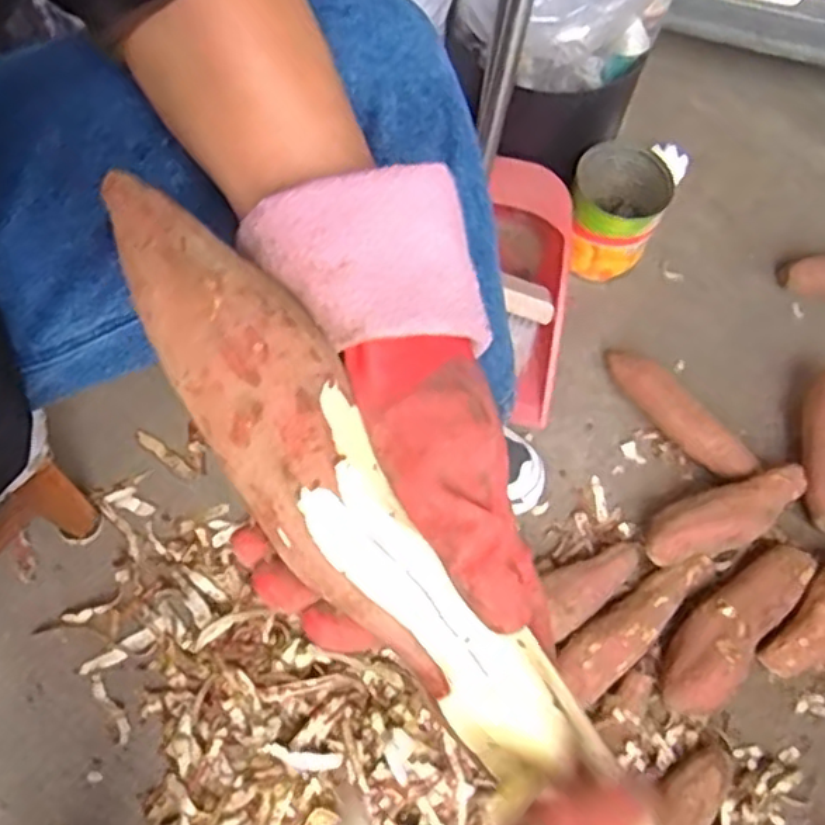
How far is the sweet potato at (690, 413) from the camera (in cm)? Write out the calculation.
Endpoints: (609, 348), (741, 478)
True span: about 18.9 cm
Span in pixels = sqrt((741 - 609)^2 + (478 - 348)^2) = 185 px
Focal length: about 810 px
Distance = focal length * true span / span in pixels = 810 * 18.9 / 185 = 82.8 cm
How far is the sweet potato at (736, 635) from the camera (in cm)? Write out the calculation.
Endpoints: (787, 545), (672, 711)
True span: about 18.1 cm
Span in pixels = sqrt((787 - 672)^2 + (711 - 545)^2) = 202 px
Distance = focal length * true span / span in pixels = 810 * 18.1 / 202 = 72.6 cm
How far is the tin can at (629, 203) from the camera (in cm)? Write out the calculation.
Endpoints: (657, 145), (593, 282)
True span: about 16.8 cm
Span in pixels = sqrt((657 - 593)^2 + (282 - 145)^2) = 151 px
Distance = focal length * true span / span in pixels = 810 * 16.8 / 151 = 90.1 cm
